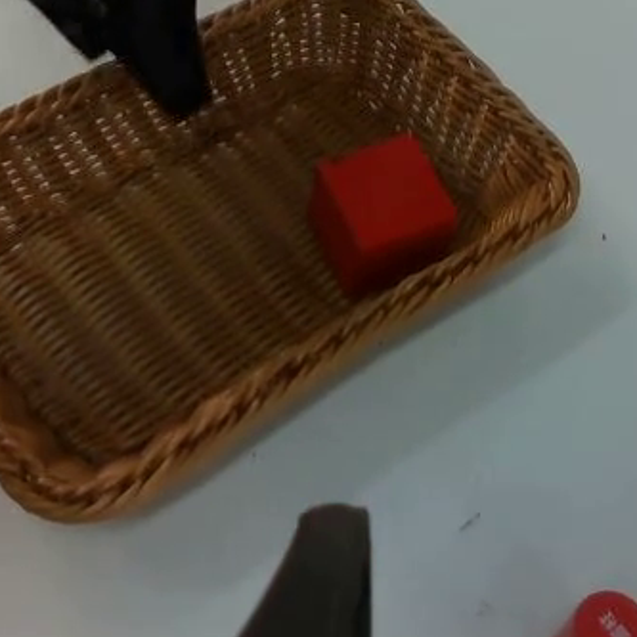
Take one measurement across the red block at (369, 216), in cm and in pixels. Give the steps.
True size ≈ 6.3 cm
Edges: (320, 241), (440, 182)
Size in the image = √((440 - 320)² + (241 - 182)²) = 134 px
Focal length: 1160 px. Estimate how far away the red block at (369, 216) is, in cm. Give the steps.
Distance = focal length × true size / size in the image = 1160 × 6.3 / 134 = 54.5 cm
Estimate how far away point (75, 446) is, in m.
0.49
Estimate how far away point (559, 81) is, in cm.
65.7
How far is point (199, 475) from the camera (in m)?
0.51
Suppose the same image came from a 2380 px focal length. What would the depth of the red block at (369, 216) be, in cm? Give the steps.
Distance = focal length × true size / size in the image = 2380 × 6.3 / 134 = 111.9 cm
